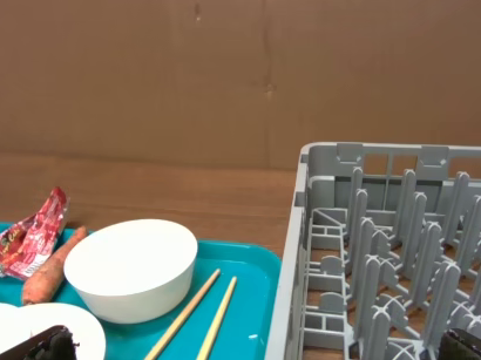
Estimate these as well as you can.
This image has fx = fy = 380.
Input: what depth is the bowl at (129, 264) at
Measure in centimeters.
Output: approx. 38.6 cm
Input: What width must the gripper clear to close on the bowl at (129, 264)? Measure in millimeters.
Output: approx. 109 mm
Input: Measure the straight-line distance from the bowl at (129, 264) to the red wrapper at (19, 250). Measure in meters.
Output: approx. 0.141 m
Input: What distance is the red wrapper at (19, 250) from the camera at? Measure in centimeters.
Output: approx. 42.3 cm
